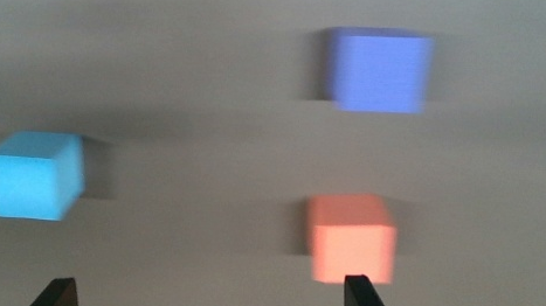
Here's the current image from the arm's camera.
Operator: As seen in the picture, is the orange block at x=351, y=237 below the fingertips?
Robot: No.
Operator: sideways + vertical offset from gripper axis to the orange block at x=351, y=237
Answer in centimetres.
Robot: Right: 11.0cm, down: 7.1cm.
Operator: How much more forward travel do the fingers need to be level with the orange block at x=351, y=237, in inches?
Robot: 8.9in.
